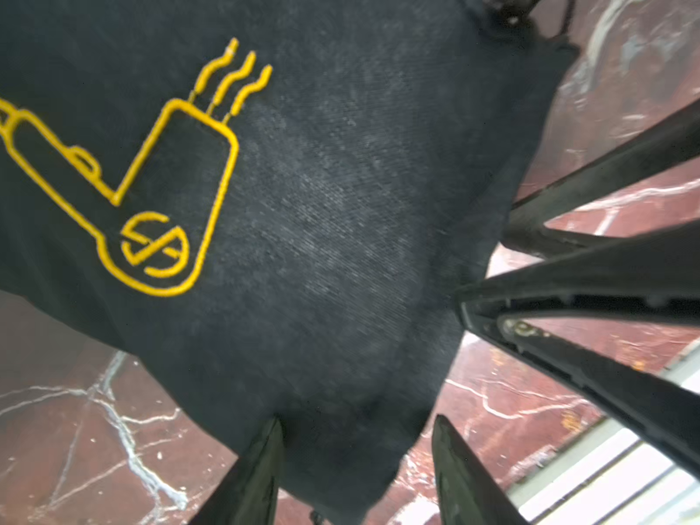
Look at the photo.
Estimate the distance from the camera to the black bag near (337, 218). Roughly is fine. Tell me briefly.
I'd say 94mm.
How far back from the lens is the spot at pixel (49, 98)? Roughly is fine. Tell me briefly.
Somewhere near 86mm.
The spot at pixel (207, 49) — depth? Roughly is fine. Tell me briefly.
About 86mm.
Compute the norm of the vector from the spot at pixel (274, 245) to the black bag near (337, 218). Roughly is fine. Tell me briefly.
Roughly 21mm in a straight line.
